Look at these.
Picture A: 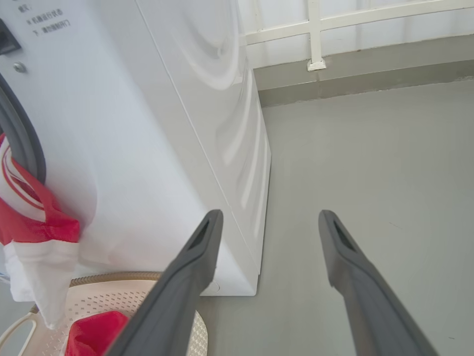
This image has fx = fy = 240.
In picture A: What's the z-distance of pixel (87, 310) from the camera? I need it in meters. around 0.47 metres
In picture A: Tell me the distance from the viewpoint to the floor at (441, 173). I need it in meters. around 0.59 metres
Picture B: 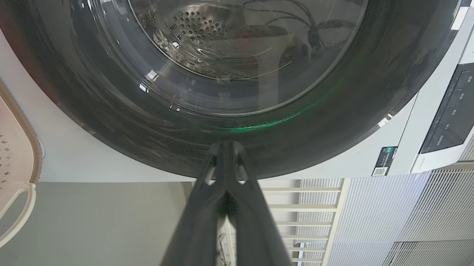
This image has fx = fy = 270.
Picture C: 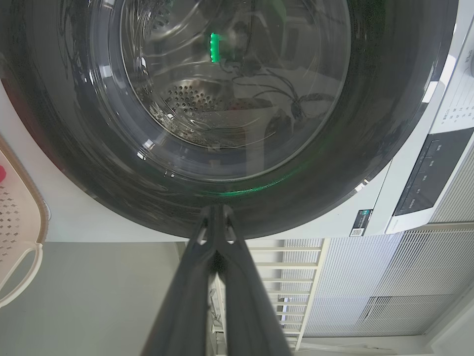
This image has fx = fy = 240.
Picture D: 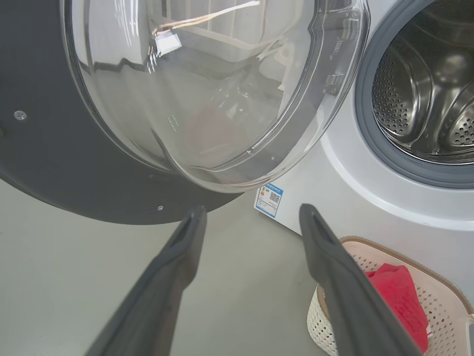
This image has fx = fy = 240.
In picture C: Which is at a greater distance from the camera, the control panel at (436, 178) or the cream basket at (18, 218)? the control panel
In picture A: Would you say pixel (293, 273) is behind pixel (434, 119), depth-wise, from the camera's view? no
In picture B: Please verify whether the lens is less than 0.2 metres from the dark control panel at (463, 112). no
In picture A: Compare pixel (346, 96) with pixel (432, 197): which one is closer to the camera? pixel (432, 197)
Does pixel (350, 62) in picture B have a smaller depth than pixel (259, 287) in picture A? yes
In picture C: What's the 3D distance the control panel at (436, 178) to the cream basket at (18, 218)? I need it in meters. around 0.72 metres
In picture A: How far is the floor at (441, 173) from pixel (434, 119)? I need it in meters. around 0.29 metres
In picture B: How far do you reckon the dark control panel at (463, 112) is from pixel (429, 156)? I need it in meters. around 0.09 metres
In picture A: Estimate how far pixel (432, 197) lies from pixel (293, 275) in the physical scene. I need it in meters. around 0.40 metres
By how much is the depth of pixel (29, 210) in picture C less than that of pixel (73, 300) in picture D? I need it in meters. 0.15 metres
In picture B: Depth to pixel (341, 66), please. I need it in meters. around 0.33 metres
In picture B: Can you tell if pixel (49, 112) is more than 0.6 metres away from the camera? no
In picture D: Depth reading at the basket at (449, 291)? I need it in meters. around 0.46 metres
